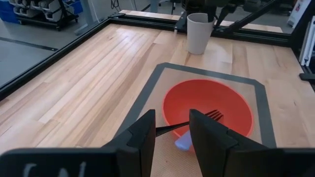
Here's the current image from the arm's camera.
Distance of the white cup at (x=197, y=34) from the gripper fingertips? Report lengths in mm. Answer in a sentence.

The white cup at (x=197, y=34) sits 417 millimetres from the gripper's fingertips.

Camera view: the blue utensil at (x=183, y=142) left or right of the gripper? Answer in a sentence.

With the gripper as reference, the blue utensil at (x=183, y=142) sits to the right.

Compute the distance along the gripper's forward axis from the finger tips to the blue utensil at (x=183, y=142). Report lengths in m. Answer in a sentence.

The gripper's remaining advance to be level with the blue utensil at (x=183, y=142) is 0.068 metres.

